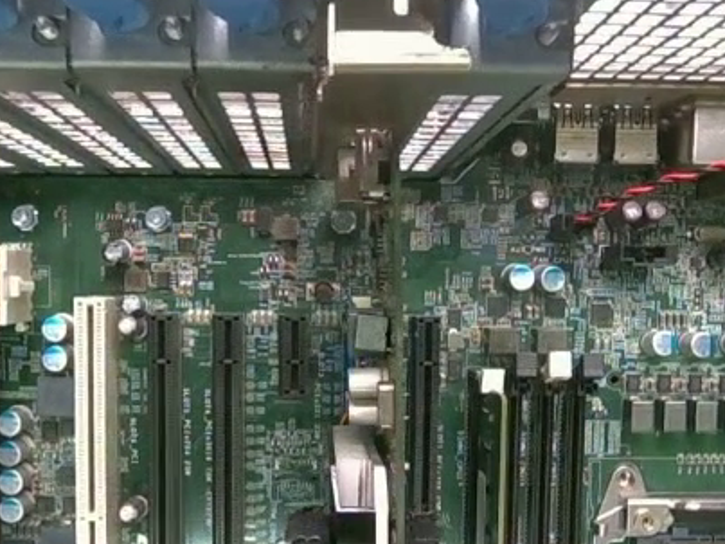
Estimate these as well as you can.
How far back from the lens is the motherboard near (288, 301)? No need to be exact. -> Close to 22 centimeters.
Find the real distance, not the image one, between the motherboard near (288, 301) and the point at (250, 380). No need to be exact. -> Straight line: 3 centimeters.
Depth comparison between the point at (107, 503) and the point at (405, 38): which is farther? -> The point at (107, 503) is further.
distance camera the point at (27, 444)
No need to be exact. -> It's roughly 21 centimeters from the lens.
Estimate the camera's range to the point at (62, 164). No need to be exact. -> It's roughly 20 centimeters from the lens.
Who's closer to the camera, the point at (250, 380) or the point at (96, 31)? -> Going with the point at (96, 31).
